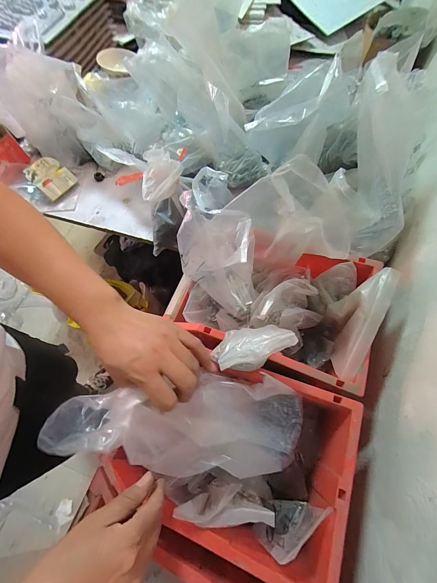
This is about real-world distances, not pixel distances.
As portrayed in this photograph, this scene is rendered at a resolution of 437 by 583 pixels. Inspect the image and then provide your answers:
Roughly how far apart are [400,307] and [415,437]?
198 mm

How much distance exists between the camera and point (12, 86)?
25.66 inches

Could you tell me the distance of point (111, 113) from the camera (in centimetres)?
72.1

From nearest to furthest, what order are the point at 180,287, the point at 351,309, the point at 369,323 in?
1. the point at 369,323
2. the point at 351,309
3. the point at 180,287

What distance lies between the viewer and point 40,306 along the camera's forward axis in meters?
1.499

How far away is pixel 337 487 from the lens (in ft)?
0.981

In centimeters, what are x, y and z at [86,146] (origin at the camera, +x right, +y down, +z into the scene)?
(-39.6, -43.5, 78.0)

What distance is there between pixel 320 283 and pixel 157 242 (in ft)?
1.280

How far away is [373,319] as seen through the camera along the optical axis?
356 mm

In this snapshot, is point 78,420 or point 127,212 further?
point 127,212

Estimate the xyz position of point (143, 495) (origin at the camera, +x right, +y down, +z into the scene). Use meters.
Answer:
(-0.076, 0.207, 0.264)

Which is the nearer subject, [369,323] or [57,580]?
[57,580]

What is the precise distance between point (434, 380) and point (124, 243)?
1.143 m

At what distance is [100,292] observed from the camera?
0.311m

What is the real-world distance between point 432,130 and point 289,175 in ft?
1.188

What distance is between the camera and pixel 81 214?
28.35 inches

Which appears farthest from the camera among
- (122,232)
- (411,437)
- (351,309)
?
(122,232)

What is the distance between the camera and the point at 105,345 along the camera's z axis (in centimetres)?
28.7

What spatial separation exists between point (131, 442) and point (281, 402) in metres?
0.203

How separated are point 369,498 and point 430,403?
0.159 meters

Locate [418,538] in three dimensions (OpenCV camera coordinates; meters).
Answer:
(0.194, 0.241, 0.254)

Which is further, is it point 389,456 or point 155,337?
point 389,456

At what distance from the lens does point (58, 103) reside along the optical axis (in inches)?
26.50
